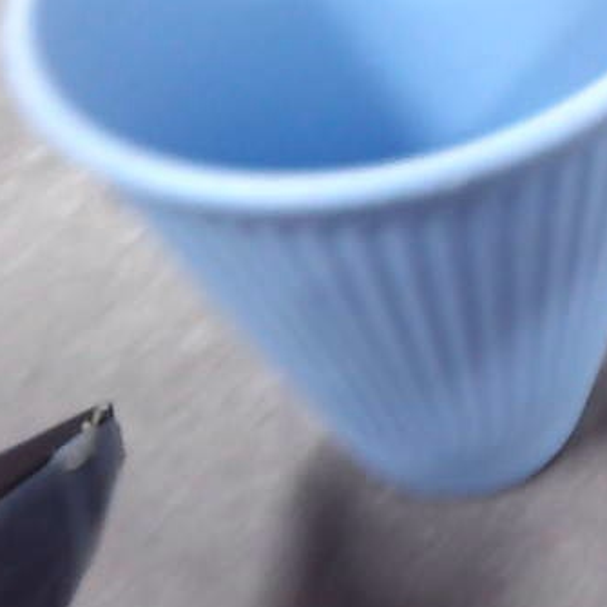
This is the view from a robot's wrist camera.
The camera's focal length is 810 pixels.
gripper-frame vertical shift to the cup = up 5.3 cm
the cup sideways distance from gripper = left 0.5 cm
